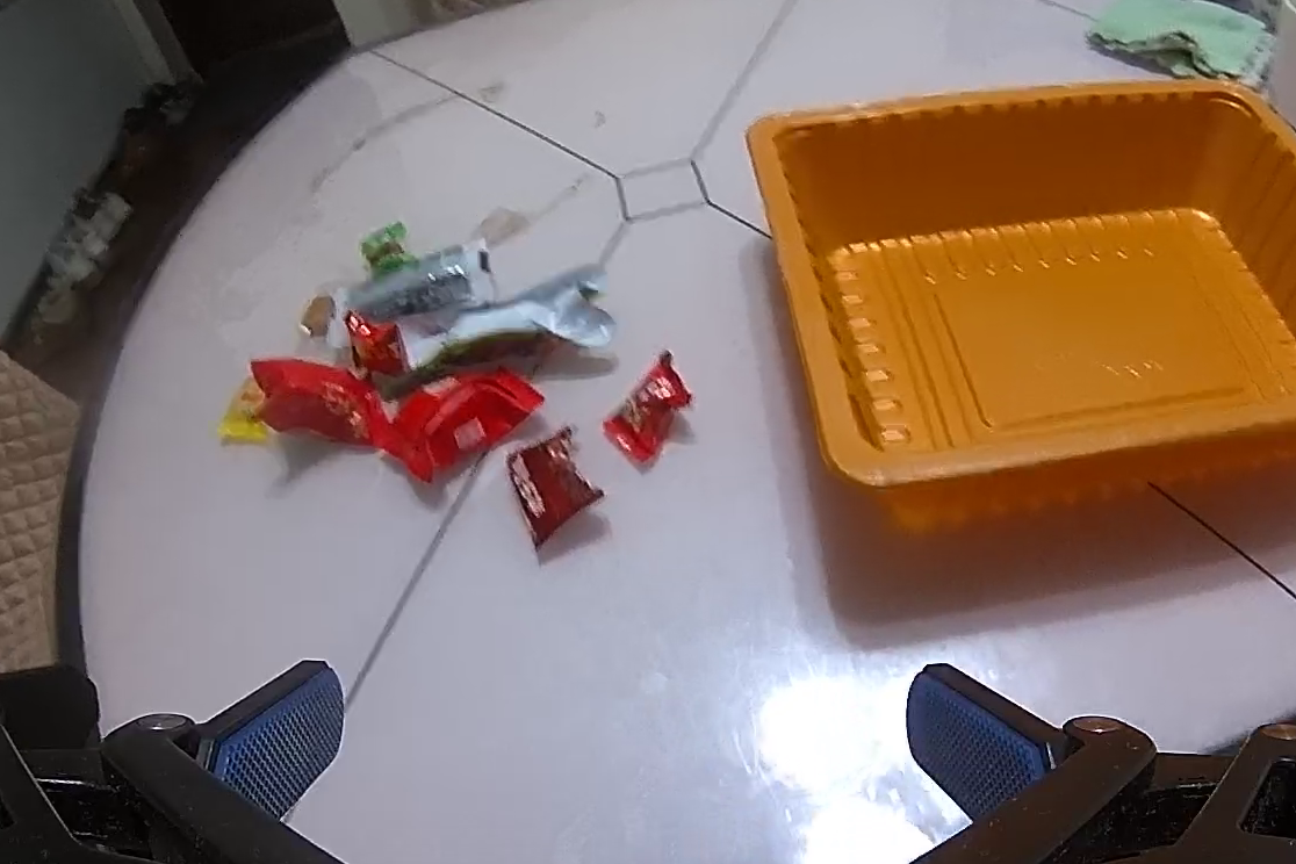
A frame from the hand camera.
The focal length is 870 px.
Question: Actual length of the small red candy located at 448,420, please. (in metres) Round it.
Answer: 0.07 metres

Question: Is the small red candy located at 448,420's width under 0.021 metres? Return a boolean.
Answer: false

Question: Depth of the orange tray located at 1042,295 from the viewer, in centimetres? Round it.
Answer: 36 centimetres

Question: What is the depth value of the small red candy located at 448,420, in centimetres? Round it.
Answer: 36 centimetres

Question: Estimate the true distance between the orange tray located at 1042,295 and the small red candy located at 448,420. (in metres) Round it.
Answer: 0.27 metres

